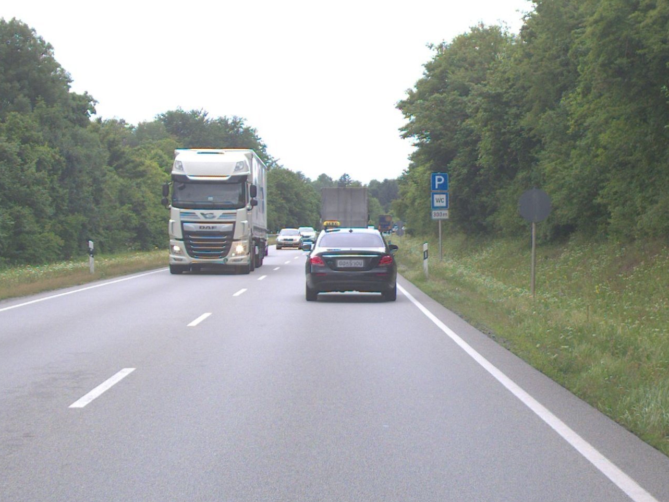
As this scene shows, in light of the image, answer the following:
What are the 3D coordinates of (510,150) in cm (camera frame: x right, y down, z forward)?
(618, -351, 6275)

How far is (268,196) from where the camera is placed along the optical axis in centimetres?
5965

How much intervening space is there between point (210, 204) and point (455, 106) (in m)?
24.7

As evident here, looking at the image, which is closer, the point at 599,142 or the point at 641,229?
the point at 641,229

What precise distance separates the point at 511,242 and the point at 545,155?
40.1 ft

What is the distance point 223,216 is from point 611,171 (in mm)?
14746

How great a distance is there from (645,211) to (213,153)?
2000cm

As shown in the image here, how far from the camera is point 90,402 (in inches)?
597

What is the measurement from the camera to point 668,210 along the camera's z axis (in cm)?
3652

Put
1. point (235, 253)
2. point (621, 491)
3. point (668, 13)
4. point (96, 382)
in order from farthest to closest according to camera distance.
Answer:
point (235, 253) → point (668, 13) → point (96, 382) → point (621, 491)

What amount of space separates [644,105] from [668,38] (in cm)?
433

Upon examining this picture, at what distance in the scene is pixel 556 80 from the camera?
5655 cm

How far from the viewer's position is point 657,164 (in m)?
41.1

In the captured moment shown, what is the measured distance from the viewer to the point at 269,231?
6050 cm

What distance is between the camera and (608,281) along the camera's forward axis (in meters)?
39.0

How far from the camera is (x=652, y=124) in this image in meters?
44.5

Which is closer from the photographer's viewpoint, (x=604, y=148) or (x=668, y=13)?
(x=668, y=13)

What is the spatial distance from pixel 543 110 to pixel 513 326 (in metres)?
34.2

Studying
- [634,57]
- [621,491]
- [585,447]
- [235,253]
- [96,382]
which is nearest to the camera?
[621,491]

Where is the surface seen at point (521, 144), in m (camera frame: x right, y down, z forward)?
(6.56, -3.71, 62.74)

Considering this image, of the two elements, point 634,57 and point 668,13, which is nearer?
point 668,13

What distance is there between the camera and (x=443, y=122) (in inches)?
3113

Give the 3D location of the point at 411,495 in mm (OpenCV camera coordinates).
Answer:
(430, 1365, 10022)
